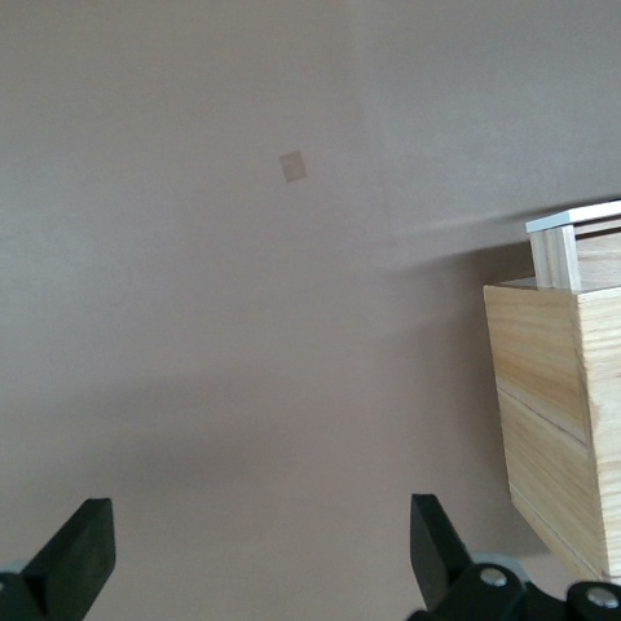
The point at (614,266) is 7 cm above the table.
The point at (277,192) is 0 cm above the table.
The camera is 55 cm above the table.
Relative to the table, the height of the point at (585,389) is 19 cm.
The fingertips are 39 cm off the table.
